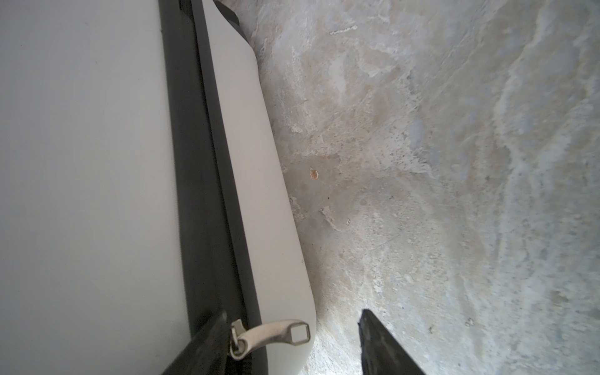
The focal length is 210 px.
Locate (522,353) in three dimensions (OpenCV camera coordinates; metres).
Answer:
(0.131, 0.079, 0.117)

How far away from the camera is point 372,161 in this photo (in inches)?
6.81

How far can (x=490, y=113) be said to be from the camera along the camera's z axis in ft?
0.435

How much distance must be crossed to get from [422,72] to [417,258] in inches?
5.07

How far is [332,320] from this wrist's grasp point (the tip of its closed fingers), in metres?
0.107

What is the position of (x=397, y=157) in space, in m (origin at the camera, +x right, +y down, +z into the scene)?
(0.084, -0.032, 0.162)

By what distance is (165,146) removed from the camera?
0.093 metres

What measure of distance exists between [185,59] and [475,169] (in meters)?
0.183

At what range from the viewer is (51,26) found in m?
0.077

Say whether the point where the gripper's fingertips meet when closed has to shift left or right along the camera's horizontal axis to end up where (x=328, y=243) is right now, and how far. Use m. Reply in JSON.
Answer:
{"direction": "right", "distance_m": 0.037}

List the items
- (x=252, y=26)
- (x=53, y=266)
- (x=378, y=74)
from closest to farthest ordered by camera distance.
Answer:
(x=53, y=266) → (x=378, y=74) → (x=252, y=26)

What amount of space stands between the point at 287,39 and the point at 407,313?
0.901 feet

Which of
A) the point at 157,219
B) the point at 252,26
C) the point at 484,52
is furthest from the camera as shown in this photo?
the point at 252,26

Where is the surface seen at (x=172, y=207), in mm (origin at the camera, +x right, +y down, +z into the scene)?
(-50, 2, 91)

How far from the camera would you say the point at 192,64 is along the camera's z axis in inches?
4.45

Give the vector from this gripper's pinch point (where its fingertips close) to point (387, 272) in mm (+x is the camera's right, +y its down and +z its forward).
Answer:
(76, 0, 66)

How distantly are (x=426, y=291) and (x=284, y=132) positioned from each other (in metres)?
0.184

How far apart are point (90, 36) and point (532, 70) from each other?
0.225 metres

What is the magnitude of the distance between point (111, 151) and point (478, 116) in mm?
201

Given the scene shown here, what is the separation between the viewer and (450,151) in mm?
143

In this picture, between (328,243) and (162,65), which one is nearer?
(162,65)

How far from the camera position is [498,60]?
0.132 metres

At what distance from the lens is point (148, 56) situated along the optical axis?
0.323 feet

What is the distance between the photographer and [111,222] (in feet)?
0.249

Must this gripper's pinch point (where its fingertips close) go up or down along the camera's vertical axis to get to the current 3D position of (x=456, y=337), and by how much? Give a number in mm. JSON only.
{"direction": "down", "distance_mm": 31}

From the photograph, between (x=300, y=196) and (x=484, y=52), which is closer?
(x=484, y=52)

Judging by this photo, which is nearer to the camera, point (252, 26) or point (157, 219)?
point (157, 219)
